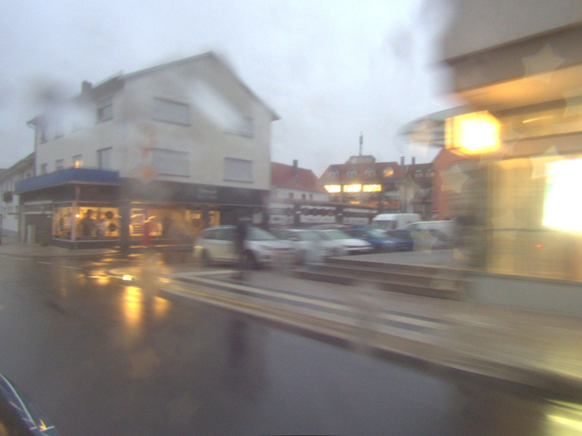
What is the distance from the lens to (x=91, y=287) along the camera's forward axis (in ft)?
73.7

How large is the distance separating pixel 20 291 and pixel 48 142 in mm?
27173

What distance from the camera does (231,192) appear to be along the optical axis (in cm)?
2634

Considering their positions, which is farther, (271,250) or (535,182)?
(271,250)

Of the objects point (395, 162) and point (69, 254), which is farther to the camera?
point (395, 162)

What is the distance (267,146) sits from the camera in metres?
28.3

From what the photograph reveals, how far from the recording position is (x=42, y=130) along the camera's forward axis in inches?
1251

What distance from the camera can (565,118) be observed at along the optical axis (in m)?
6.12

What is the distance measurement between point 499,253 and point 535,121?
2.38 m

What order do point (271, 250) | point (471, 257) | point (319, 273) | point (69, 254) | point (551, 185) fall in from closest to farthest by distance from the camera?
point (551, 185) → point (471, 257) → point (319, 273) → point (271, 250) → point (69, 254)

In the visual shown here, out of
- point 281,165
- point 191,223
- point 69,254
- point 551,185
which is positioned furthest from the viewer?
point 281,165

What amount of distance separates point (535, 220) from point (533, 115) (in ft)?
6.40

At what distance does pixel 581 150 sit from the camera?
583cm

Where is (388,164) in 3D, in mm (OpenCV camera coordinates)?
(19946, -10577, 73324)

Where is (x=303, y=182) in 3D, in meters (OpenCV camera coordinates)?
(2.31, -6.17, 63.83)

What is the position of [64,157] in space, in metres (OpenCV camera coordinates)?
(-17.12, -4.49, 28.19)

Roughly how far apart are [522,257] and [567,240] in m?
0.80

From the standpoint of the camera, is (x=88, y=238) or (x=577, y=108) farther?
(x=88, y=238)

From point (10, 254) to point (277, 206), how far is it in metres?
20.7

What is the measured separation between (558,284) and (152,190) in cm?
2167

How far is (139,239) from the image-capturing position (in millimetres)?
24424

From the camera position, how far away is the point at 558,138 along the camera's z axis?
19.7 feet

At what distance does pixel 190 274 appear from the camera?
33.0 feet
